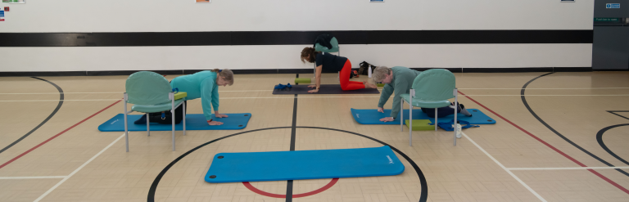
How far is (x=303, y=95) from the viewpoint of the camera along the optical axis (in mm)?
6633

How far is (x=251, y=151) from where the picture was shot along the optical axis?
369cm

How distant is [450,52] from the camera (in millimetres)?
9344

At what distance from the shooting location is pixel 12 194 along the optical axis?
283cm

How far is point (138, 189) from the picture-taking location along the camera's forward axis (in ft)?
9.51

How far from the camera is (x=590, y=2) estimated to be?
9.06m

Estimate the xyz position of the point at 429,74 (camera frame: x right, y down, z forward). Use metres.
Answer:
(1.09, -0.26, 3.73)

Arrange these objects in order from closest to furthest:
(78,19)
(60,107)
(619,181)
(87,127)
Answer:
(619,181) < (87,127) < (60,107) < (78,19)

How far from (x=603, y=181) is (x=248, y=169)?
8.85ft

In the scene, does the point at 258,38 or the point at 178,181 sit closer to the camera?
the point at 178,181

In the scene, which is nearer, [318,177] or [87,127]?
[318,177]

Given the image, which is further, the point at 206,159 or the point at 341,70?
the point at 341,70

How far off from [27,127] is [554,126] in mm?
6163

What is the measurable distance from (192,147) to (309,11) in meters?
5.88

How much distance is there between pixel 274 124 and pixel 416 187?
2.22 metres

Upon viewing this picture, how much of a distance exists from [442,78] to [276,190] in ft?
6.35

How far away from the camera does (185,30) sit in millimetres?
9086

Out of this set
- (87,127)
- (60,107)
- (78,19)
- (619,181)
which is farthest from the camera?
(78,19)

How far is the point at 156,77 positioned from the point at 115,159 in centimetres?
82

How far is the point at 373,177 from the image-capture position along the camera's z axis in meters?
3.05

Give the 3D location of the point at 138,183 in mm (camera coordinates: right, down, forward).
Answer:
(-1346, 631, 2998)

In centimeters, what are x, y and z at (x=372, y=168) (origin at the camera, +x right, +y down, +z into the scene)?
(47, 55, 317)

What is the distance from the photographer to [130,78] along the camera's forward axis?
3.61 m
